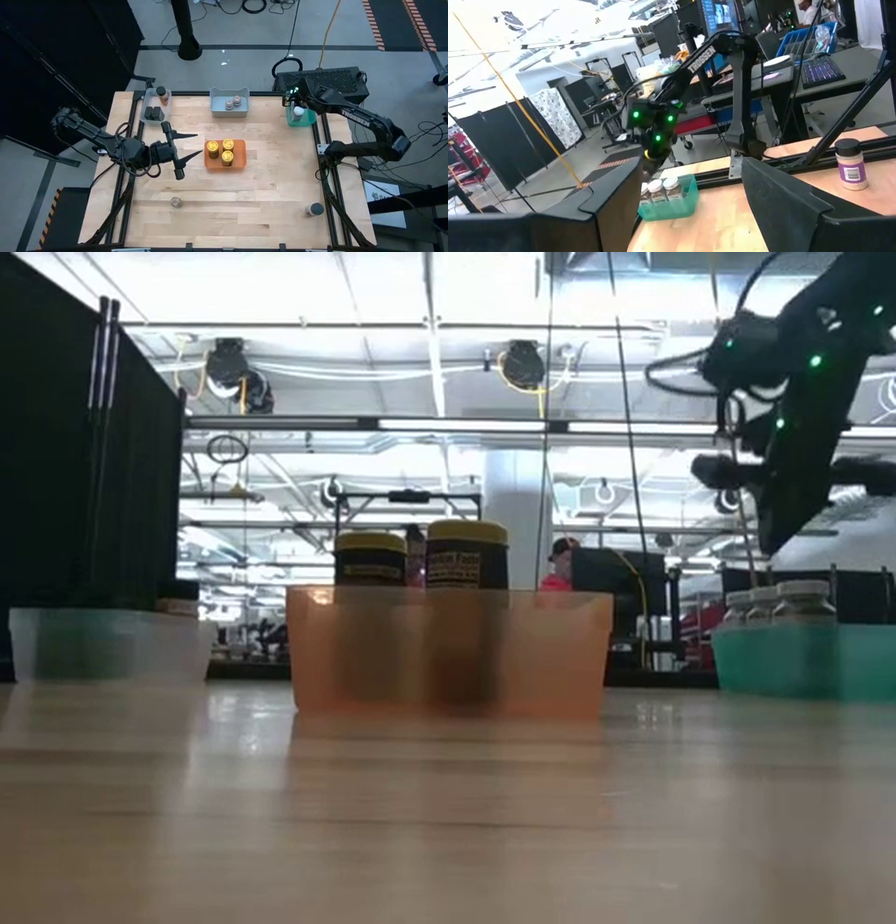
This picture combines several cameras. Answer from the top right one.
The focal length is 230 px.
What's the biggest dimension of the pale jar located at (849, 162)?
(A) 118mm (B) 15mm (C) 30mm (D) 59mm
A
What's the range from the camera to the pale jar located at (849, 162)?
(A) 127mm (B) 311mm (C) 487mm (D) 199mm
C
